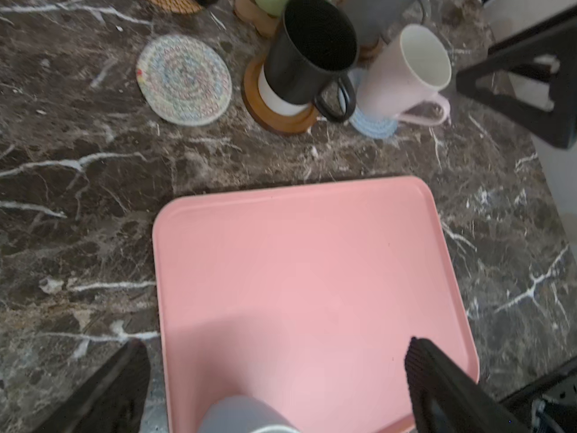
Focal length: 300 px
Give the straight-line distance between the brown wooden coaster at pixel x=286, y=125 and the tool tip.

30.7 cm

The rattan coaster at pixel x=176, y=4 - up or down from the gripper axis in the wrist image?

up

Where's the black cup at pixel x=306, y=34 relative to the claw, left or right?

right

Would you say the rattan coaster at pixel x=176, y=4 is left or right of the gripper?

left

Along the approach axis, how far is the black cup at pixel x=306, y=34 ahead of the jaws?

32.5 cm

